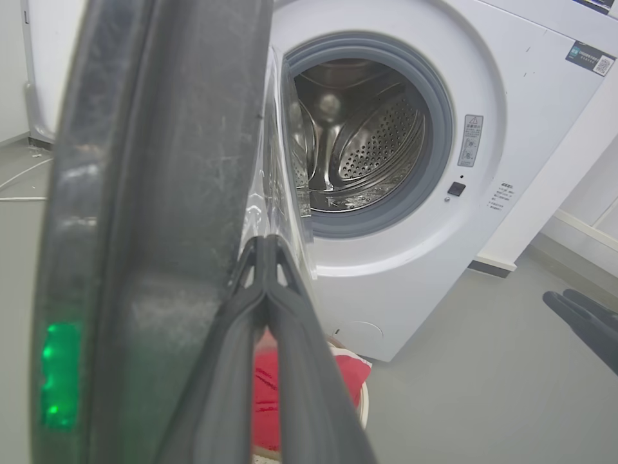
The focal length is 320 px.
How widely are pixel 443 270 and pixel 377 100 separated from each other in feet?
1.538

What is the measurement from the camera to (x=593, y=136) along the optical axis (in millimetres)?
1071

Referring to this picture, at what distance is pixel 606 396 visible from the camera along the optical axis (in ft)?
3.232

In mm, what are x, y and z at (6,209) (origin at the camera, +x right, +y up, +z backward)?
(-878, 65, -810)

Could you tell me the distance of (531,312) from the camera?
124.2cm

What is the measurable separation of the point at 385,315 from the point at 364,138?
47.7 cm

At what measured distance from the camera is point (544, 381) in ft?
3.128

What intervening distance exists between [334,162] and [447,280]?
1.494 feet

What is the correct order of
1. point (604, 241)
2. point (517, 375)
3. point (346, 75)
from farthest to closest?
point (604, 241), point (517, 375), point (346, 75)

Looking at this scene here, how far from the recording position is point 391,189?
59.2 cm

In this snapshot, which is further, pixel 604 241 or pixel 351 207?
pixel 604 241

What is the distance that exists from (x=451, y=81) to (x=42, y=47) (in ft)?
3.986

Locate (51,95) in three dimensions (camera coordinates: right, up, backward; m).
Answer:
(-0.896, 0.476, -0.982)

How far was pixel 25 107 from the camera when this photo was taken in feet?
3.180

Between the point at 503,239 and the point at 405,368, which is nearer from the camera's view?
the point at 405,368

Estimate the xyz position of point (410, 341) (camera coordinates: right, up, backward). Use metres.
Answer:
(0.281, -0.306, -0.916)

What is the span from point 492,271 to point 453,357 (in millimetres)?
616

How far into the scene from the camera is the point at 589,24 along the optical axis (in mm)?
406

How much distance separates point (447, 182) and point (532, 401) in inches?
28.70

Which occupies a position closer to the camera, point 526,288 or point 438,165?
point 438,165

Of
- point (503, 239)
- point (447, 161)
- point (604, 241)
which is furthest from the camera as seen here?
point (604, 241)

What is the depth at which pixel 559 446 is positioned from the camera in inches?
30.88

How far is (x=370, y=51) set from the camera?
441 millimetres
